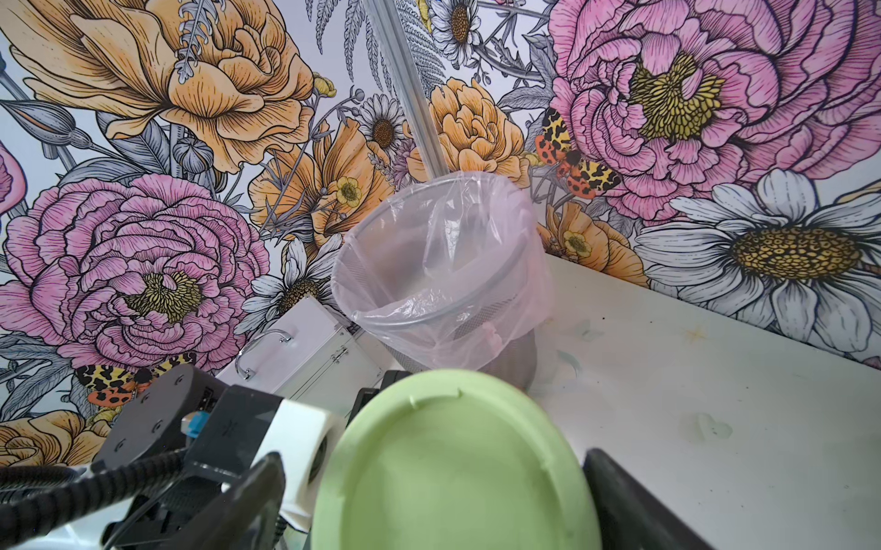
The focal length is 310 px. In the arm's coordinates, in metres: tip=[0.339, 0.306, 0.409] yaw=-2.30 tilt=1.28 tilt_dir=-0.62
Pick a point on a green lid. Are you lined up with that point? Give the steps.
Green lid: pixel (454, 468)
Going straight down, the gripper lands at: (441, 470)
Gap right in the image ≈ 0.004 m
Gap up in the image ≈ 0.001 m
Image right, in the arm's axes = (cos(yaw), sin(yaw)) = (cos(-2.30), sin(-2.30)) = (-0.666, -0.746)
Image up, in the arm's axes = (-sin(yaw), cos(yaw)) = (0.746, -0.666)
Move = gap right × image right + gap up × image up = 0.004 × (-0.666, -0.746) + 0.001 × (0.746, -0.666) = (-0.002, -0.004) m
New position = tip + move = (0.339, 0.306) + (-0.002, -0.004) = (0.337, 0.302) m
Length of the move = √((-0.002)² + (-0.004)²) = 0.004 m
Lined up (within 0.02 m)? 0.004 < 0.02, so yes
